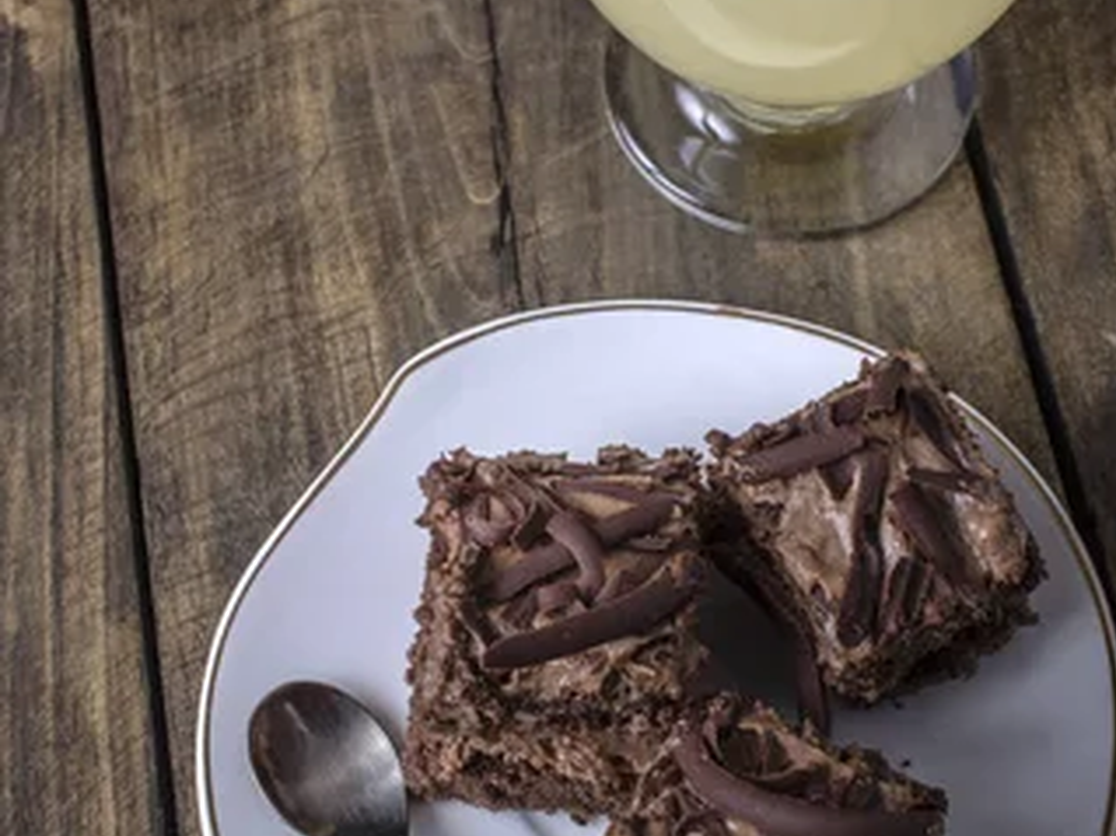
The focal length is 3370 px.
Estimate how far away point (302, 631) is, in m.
0.567
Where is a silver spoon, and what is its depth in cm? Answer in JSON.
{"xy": [376, 820], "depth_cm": 55.4}
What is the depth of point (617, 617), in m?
0.540
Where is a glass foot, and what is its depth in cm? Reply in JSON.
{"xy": [788, 148], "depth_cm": 63.4}
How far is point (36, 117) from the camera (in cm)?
63.2
